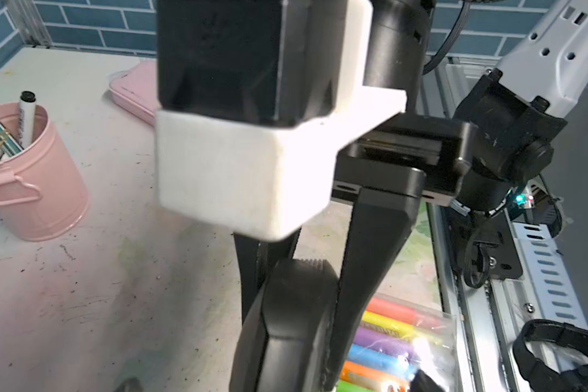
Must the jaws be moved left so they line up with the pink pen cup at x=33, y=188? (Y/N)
Y.
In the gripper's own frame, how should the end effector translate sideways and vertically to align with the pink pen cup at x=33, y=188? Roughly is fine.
24 cm to the left; 8 cm down.
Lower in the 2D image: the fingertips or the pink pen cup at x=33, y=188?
The fingertips.
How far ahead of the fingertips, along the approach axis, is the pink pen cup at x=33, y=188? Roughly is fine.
25 cm.
